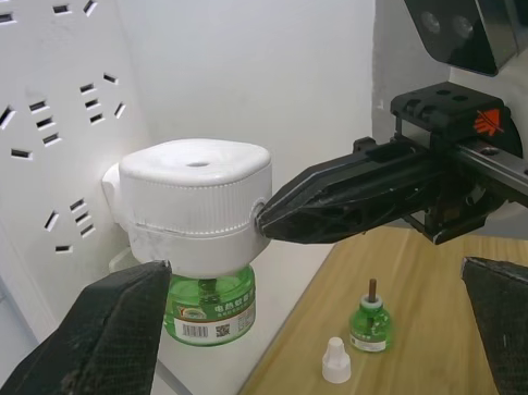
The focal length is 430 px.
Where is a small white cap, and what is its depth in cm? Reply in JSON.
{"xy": [336, 360], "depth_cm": 38.0}
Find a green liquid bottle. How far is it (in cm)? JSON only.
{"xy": [211, 311], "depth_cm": 17.6}
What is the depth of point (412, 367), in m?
0.40
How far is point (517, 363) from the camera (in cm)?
8.0
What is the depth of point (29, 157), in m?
0.17
